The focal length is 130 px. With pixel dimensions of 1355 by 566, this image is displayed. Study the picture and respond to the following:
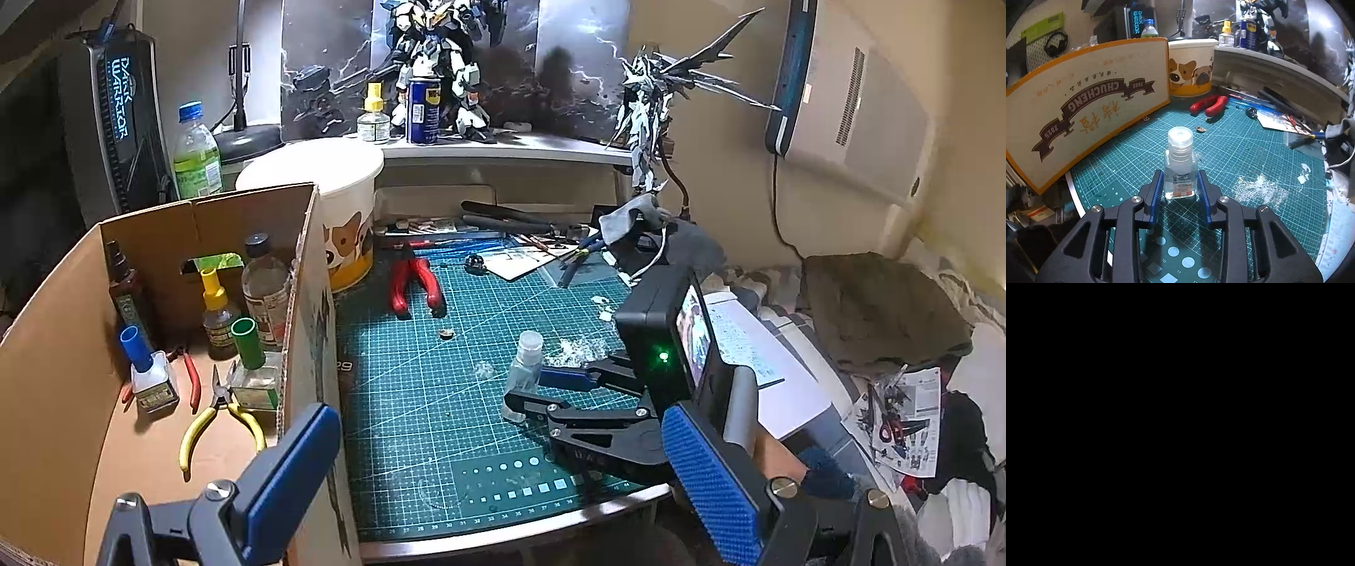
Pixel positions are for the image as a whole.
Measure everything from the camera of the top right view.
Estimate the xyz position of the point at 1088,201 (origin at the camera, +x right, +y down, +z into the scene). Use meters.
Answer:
(-0.109, 0.073, 0.122)

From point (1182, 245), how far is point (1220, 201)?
2.46 inches

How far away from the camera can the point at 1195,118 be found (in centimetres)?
25.5

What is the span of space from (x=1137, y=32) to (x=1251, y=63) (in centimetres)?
48.2

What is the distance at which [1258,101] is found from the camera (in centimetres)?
29.9

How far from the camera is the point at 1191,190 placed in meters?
0.117

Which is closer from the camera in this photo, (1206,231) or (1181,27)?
(1206,231)

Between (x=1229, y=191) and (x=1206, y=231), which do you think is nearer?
(x=1206, y=231)

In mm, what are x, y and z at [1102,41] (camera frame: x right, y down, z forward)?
(-473, -610, 557)

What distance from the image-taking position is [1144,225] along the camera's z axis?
6.4 cm

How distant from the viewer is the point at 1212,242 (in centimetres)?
9.3

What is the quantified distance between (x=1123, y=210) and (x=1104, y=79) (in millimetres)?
176

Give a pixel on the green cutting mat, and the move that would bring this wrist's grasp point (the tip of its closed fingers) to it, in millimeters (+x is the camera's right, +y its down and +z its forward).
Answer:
[1235,156], offset (77, -13, 46)

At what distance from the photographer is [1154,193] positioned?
0.282 ft

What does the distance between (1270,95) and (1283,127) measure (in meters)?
0.105

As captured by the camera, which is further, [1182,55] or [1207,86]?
[1207,86]

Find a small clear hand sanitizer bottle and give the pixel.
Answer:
[1180,170]

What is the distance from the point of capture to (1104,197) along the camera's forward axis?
128 millimetres

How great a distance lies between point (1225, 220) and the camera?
0.063m
